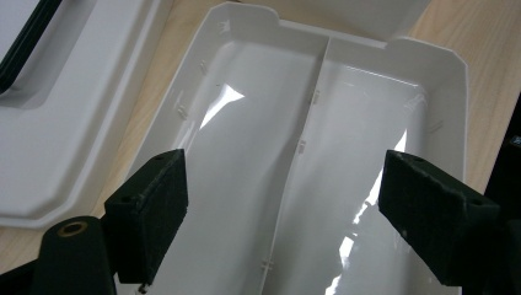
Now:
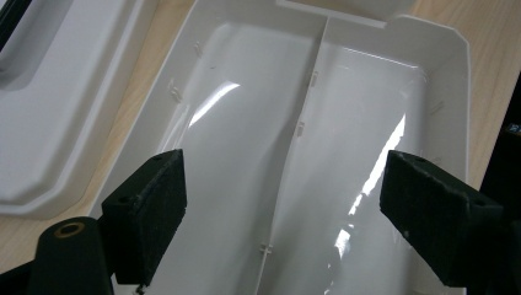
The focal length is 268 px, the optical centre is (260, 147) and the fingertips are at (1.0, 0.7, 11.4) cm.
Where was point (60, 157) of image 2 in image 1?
[72, 174]
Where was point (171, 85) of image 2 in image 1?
[177, 103]
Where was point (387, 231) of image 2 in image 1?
[389, 238]
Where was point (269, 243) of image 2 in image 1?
[270, 260]
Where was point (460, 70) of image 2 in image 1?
[458, 89]
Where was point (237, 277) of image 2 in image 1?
[238, 292]
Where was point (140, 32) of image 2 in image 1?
[149, 51]
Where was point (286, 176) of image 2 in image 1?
[288, 191]
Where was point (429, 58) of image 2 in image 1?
[429, 77]
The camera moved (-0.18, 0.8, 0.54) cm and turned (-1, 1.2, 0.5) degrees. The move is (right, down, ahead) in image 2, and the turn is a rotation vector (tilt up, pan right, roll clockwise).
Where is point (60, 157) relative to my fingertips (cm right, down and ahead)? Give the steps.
Match in image 1: (72, 174)
Lens distortion: small
Without the rotation = (72, 174) rotated by (1, -1.2, -0.5) degrees = (64, 171)
Shift in y = 171 - 157 = 14 px
Pixels from centre = 171 - 147 = 24 px
Depth = (focal length · move down - pixels from centre · move ahead) / shift = (268 · 0.8 - 24 · 0.54) / 14 = (214.4 - 12.96) / 14 = 201.44 / 14 = 14.4 cm
Right of the camera ≈ -10.9 cm
Down from the camera ≈ 0.6 cm
From the fingertips = (right, down, depth) - fingertips = (-10.9, 0.6, 14.4) - (1.0, 0.7, 11.4) = (-11.9, -0.1, 3.0) cm
If I closed now, would that point be between the fingertips? no
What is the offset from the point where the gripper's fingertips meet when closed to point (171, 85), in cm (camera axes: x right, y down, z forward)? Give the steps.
Match in image 1: (177, 103)
Lens distortion: small
Without the rotation = (177, 103) rotated by (1, -1.2, -0.5) degrees = (170, 99)
Shift in y = 99 - 85 = 14 px
Pixels from centre = 99 - 147 = -48 px
Depth = (focal length · move down - pixels from centre · move ahead) / shift = (268 · 0.8 - (-48) · 0.54) / 14 = (214.4 - (-25.92)) / 14 = 240.32 / 14 = 17.2 cm
Right of the camera = (x - centre x) · depth / focal length = (171 - 260) · 17.2 / 268 = -5.7 cm
Down from the camera = (y - centre y) · depth / focal length = (85 - 147) · 17.2 / 268 = -4.0 cm
From the fingertips = (right, down, depth) - fingertips = (-5.7, -4.0, 17.2) - (1.0, 0.7, 11.4) = (-6.7, -4.7, 5.8) cm
If I closed now, would that point be between the fingertips? no
